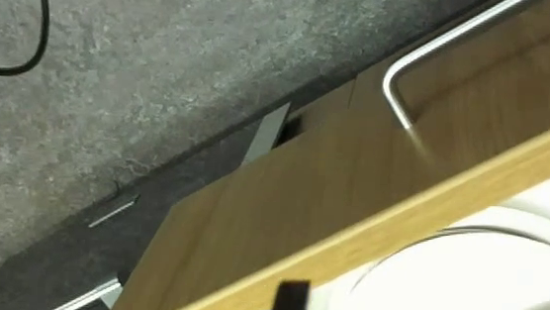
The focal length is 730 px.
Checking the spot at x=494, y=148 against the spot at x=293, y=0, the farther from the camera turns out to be the spot at x=293, y=0.
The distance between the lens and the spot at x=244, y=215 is 37.3 cm.
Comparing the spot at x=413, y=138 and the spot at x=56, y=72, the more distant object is the spot at x=56, y=72.
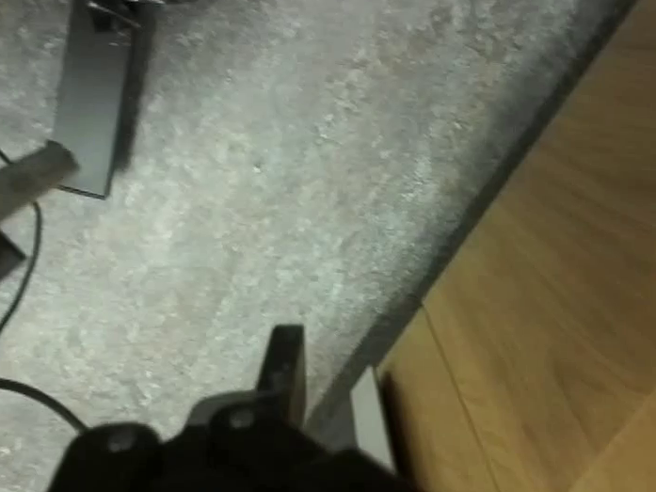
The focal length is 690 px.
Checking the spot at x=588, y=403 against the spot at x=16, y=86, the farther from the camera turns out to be the spot at x=16, y=86.
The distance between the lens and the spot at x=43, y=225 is 93.4 cm.
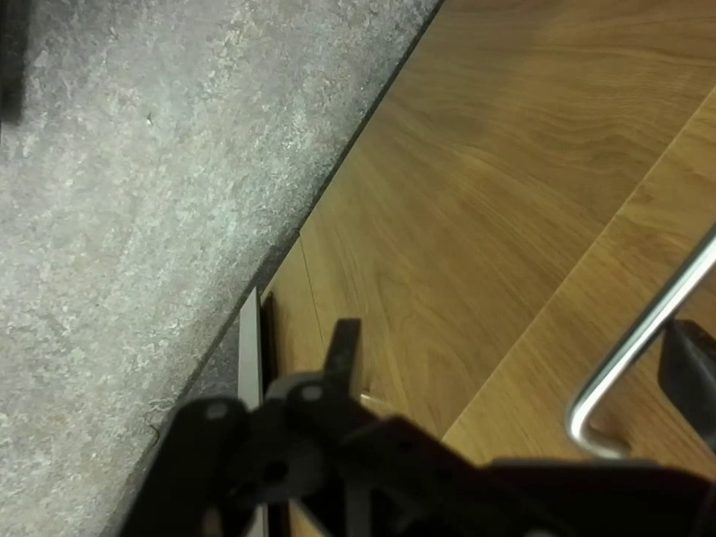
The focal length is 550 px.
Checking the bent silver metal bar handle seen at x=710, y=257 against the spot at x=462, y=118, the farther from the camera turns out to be the spot at x=462, y=118.
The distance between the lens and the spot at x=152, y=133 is 84.7 cm.
